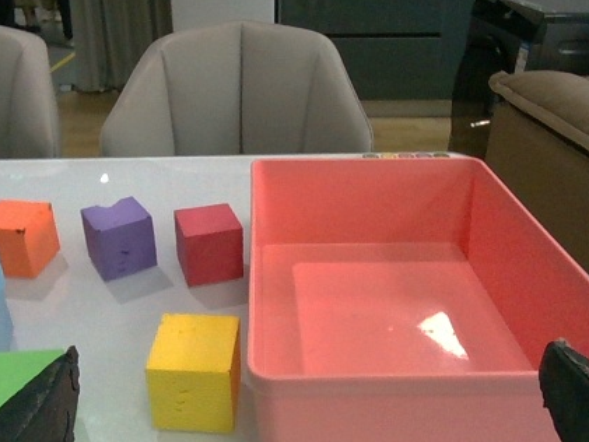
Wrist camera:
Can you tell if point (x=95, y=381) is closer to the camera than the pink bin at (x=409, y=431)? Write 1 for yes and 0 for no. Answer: 0
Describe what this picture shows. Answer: Several coloured blocks sit on a white table beside an empty pink bin, with padded chairs behind the table and dark gripper fingers at the lower edges.
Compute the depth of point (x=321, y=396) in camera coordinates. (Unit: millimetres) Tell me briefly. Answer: 325 mm.
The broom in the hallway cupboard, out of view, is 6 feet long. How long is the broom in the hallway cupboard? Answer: 6 feet
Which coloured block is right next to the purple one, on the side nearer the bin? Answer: The red block
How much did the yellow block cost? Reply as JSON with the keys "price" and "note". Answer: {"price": null, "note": "The price can't be told from the photo."}
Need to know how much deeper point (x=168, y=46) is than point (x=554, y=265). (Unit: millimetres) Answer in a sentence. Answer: The gap is 597 mm.
